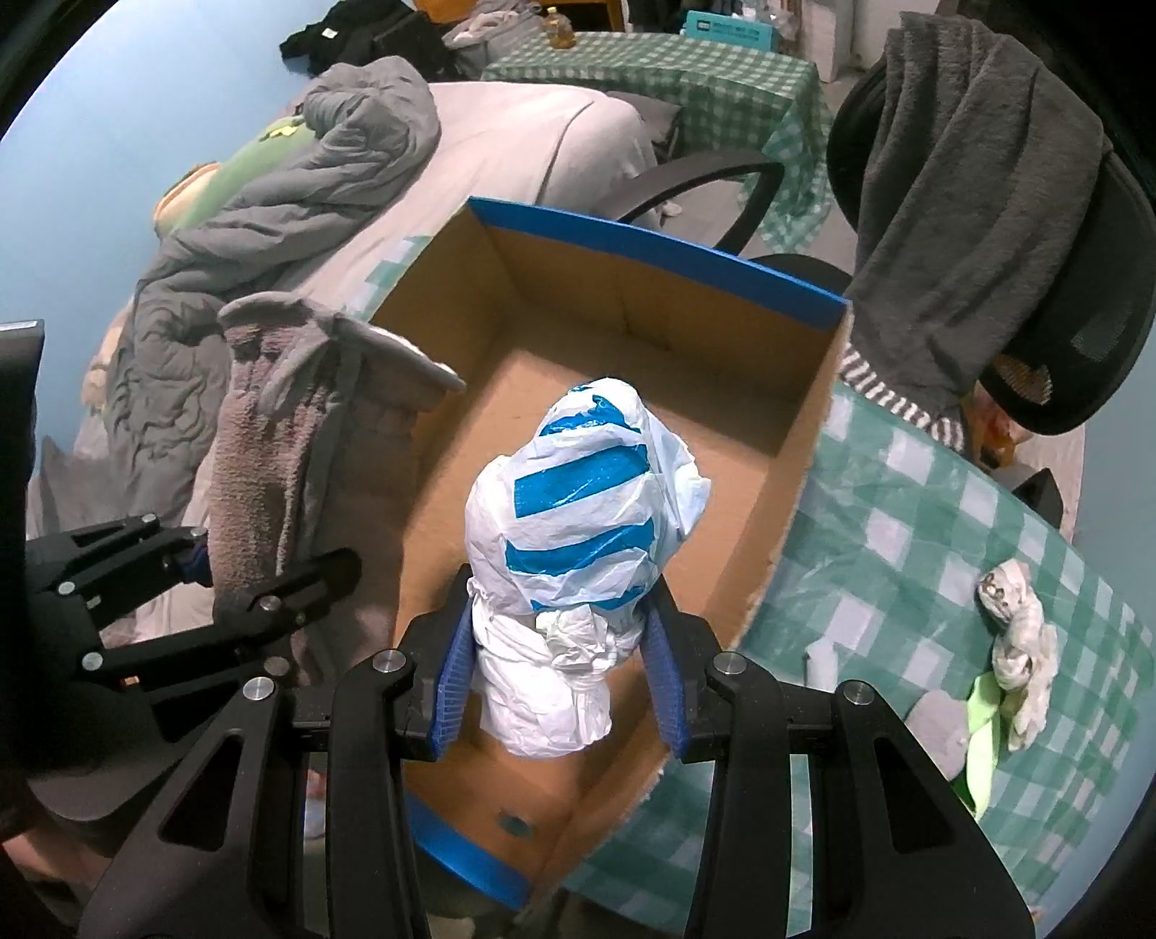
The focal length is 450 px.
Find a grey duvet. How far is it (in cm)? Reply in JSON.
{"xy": [371, 115], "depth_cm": 63.6}
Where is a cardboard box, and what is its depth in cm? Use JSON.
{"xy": [535, 301], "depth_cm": 32.1}
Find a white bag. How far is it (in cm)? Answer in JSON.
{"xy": [576, 523], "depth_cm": 8.2}
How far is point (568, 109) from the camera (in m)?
0.800
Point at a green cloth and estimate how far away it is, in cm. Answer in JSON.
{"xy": [732, 109], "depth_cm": 92.2}
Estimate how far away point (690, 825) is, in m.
0.203
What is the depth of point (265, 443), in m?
0.119
